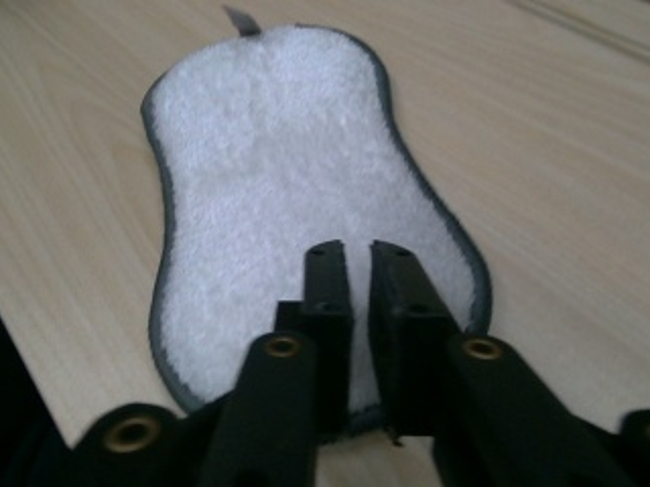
Which is closer to where the photo was taken from, the point at (102, 185) or the cloth at (289, 173)? Tell me briefly. It's the cloth at (289, 173).
Pick the farther one: the point at (291, 289) or the point at (518, 181). Tell me briefly. The farther one is the point at (518, 181).
Please determine how far apart the cloth at (289, 173) and the point at (72, 193) are. Roughly is fine. Tell me briefly. Around 94 mm.
